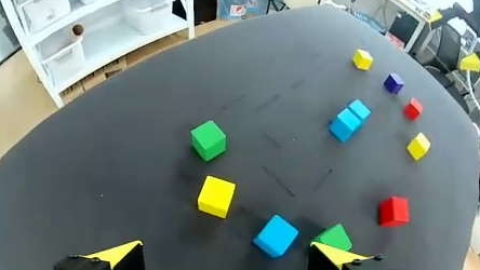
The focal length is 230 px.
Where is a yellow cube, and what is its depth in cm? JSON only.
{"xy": [216, 194], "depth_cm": 22.1}
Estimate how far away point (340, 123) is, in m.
0.28
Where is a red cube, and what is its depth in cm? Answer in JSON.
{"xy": [394, 211], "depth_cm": 21.8}
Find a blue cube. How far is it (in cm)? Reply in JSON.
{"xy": [278, 233], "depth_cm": 20.6}
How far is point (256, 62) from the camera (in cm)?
37.1
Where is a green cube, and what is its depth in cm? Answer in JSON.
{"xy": [209, 140], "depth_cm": 25.2}
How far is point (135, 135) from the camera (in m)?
0.28
